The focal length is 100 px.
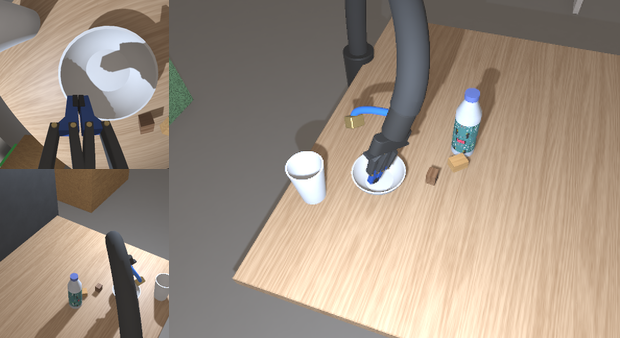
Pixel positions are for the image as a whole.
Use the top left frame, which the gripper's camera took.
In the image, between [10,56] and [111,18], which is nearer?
[111,18]

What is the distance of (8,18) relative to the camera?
6.3cm

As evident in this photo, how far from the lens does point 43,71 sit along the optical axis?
162 millimetres

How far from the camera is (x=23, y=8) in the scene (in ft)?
0.281

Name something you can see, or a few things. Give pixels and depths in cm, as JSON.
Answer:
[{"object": "bowl", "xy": [109, 71], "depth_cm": 13.7}, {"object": "block", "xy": [146, 123], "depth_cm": 14.2}]

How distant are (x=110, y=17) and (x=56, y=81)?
0.413 ft

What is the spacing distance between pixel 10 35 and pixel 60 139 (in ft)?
0.890

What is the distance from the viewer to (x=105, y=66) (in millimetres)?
135

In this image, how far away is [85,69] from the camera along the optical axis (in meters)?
0.142

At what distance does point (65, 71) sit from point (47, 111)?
0.127 meters

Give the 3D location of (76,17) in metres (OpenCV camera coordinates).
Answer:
(-0.007, -0.087, 0.114)

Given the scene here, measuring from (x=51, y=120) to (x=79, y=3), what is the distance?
0.759ft

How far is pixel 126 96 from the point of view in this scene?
0.457ft

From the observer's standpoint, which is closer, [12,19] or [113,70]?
[12,19]

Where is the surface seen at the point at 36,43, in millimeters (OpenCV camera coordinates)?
(-74, -64, 141)

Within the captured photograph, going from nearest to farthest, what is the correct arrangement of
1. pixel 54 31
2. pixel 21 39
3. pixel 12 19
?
pixel 12 19 < pixel 21 39 < pixel 54 31

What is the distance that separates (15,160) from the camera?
107.4 cm

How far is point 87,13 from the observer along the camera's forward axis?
0.110 m
